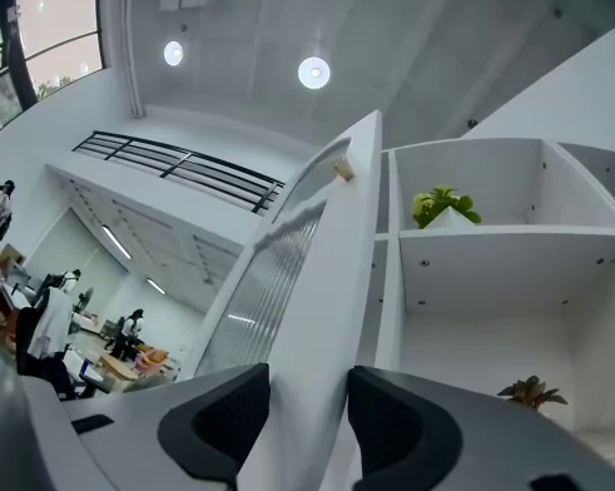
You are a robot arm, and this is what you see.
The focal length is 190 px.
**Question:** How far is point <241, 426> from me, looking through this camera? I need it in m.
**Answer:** I'd say 0.05 m.

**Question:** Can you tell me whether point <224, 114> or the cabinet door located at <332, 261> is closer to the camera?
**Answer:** Closer: the cabinet door located at <332, 261>

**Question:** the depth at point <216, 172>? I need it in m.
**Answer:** It's 2.64 m away.

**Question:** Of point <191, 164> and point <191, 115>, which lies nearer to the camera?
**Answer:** It's point <191, 164>.

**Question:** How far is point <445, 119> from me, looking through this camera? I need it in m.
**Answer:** I'd say 2.83 m.

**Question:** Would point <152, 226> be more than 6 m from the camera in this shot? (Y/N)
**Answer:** N.

